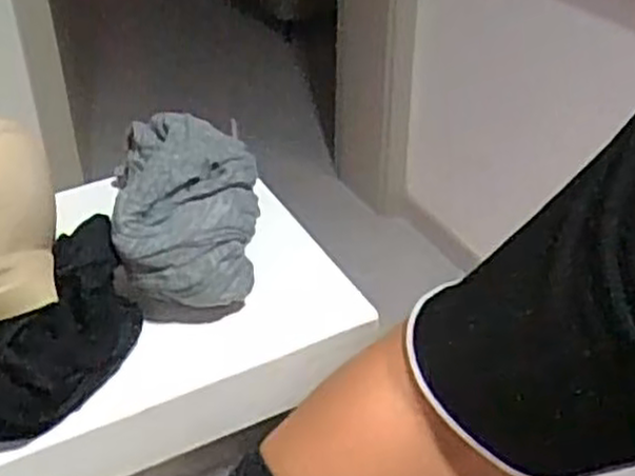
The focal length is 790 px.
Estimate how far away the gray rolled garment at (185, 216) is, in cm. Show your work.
Endpoints: (185, 112), (185, 314)
Actual size ≈ 11.2 cm
Size in pixels = 314 - 112 = 202 px
Distance from the camera = focal length × actual size / size in pixels = 790 × 11.2 / 202 = 43.8 cm
